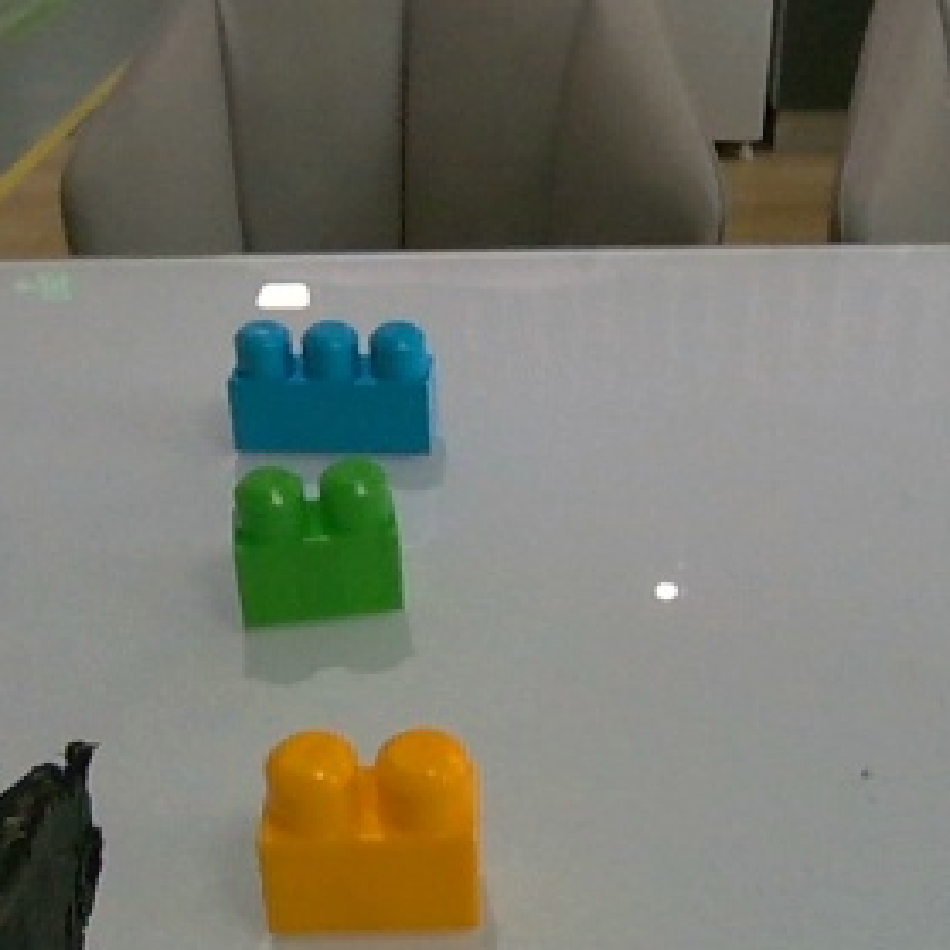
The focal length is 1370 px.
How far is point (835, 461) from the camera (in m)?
0.644
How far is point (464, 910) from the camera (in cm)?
39.9
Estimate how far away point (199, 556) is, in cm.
58.2
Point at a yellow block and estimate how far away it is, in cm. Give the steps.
Pixel: (369, 829)
Opposite edges: (260, 834), (478, 834)
Apparent span = 478 - 260 = 218 px
True span: about 6.2 cm
Depth = focal length * true span / apparent span = 1370 * 6.2 / 218 = 39.0 cm
